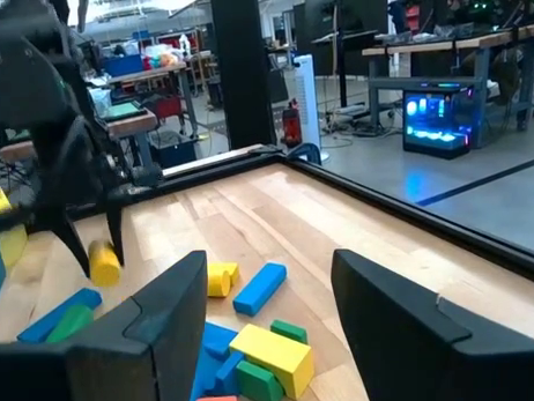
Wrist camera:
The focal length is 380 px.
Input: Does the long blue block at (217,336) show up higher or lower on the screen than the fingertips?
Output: Lower.
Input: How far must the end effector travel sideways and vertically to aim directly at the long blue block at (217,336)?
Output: Left: 23 millimetres, down: 171 millimetres.
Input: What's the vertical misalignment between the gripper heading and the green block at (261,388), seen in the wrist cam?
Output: Down: 166 millimetres.
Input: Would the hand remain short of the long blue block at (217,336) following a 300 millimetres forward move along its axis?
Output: No.
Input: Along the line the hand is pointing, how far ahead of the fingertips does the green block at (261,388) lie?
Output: 116 millimetres.
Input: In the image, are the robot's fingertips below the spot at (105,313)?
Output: No.
